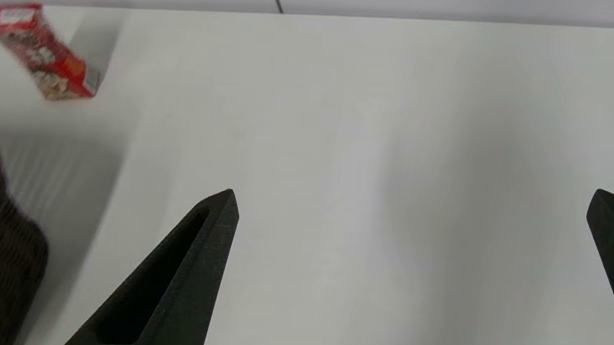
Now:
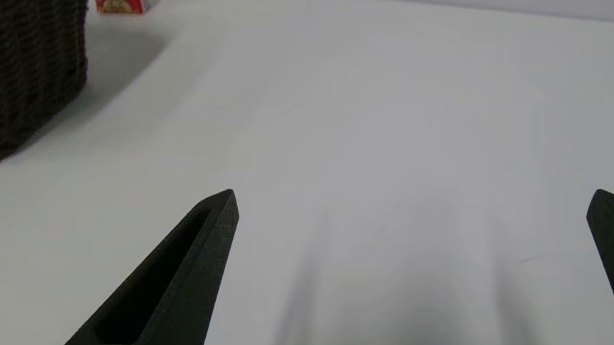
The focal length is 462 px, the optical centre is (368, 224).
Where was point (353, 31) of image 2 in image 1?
[332, 100]
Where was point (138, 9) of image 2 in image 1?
[86, 94]
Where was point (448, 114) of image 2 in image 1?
[426, 287]
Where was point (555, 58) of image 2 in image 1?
[582, 136]
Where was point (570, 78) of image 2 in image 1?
[593, 185]
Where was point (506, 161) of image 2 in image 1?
out of view
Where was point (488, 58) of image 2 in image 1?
[493, 150]
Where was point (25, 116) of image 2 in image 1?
out of view
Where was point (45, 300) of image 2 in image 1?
out of view
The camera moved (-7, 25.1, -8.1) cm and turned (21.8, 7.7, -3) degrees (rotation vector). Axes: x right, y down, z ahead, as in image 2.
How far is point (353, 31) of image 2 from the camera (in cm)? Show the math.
Same point in image 1: (332, 100)
Lens distortion: small
Corrected for the turn = (332, 100) rotated by (-21.8, -7.7, 3) degrees = (272, 275)
Disparity in y = 275 - 31 = 244 px
Pixels from centre = 275 - 224 = 51 px
Depth = (focal length · move down - pixels from centre · move ahead) / disparity = (462 · 25.1 - 51 · (-8.1)) / 244 = (11596.2 - (-413.1)) / 244 = 12009.3 / 244 = 49.2 cm
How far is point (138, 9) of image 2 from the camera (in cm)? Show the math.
Same point in image 1: (86, 94)
Lens distortion: small
Corrected for the turn = (86, 94) rotated by (-21.8, -7.7, 3) degrees = (10, 253)
Disparity in y = 253 - 9 = 244 px
Pixels from centre = 253 - 224 = 29 px
Depth = (focal length · move down - pixels from centre · move ahead) / disparity = (462 · 25.1 - 29 · (-8.1)) / 244 = (11596.2 - (-234.9)) / 244 = 11831.1 / 244 = 48.5 cm
